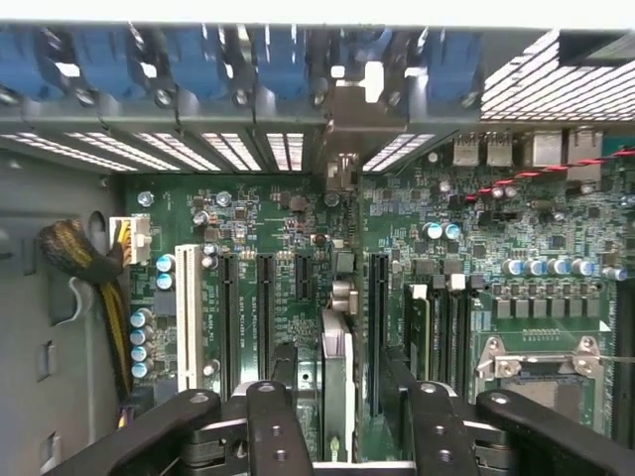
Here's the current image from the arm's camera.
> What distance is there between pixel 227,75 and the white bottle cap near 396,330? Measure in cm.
can't see any white bottle cap
